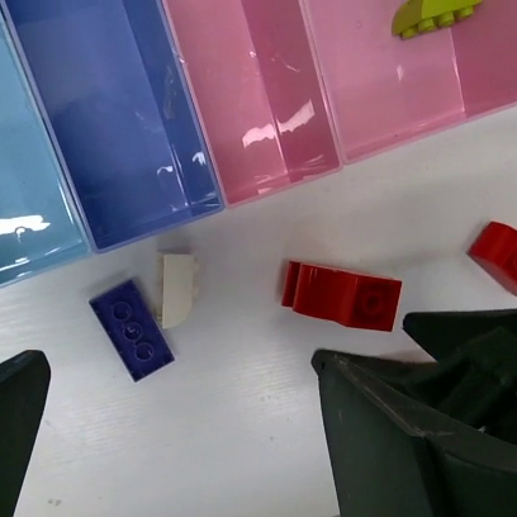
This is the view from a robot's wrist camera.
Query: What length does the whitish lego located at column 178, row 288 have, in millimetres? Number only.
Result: 44
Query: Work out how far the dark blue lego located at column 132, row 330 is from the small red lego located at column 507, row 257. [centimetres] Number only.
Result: 29.2
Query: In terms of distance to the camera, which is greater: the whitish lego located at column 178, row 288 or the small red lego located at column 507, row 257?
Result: small red lego
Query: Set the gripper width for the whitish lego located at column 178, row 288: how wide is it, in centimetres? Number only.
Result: 2.0
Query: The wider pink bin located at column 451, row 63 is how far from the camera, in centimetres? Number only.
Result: 35.8
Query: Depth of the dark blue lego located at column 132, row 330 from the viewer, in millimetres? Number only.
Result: 334
